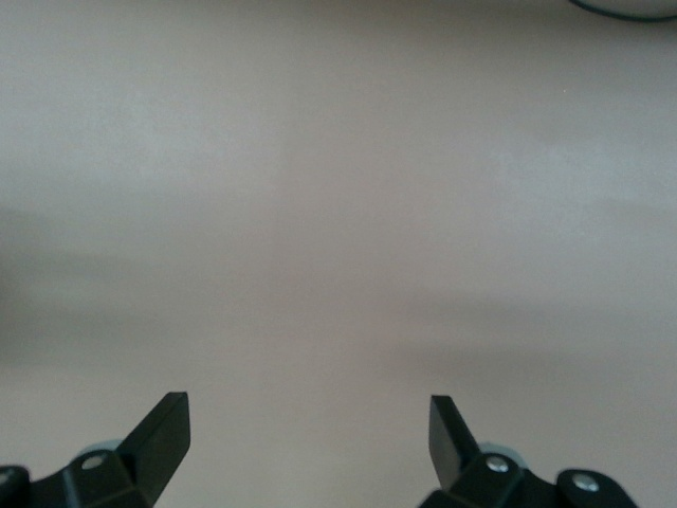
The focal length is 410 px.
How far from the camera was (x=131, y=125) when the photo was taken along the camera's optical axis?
0.532 m

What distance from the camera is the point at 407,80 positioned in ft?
1.749

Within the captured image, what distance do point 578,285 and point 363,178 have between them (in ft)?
1.104

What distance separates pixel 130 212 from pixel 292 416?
14.19 inches

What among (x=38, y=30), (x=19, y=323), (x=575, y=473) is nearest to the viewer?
(x=575, y=473)

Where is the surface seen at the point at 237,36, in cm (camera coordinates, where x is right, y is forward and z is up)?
(-13.3, 52.2, 28.1)

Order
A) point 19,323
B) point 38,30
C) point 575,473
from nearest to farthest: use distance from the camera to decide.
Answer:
point 575,473
point 38,30
point 19,323

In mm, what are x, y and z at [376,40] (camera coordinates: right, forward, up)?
(45, 526, 278)

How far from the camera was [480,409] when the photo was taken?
0.589m

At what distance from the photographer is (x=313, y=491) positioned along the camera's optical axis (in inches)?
23.58

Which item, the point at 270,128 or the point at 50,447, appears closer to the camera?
the point at 270,128

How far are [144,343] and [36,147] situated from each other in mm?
295

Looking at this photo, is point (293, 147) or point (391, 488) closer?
point (293, 147)

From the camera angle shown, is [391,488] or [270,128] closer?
[270,128]

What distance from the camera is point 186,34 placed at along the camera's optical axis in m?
0.520

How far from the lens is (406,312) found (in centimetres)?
57.0

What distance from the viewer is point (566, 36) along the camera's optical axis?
0.530 meters

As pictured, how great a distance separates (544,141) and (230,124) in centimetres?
41.9

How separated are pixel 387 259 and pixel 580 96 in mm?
335

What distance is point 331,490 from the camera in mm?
599

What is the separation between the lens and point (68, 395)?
22.58 inches

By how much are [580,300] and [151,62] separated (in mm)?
661

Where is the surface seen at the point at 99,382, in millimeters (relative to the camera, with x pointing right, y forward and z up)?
(-340, 573, -179)
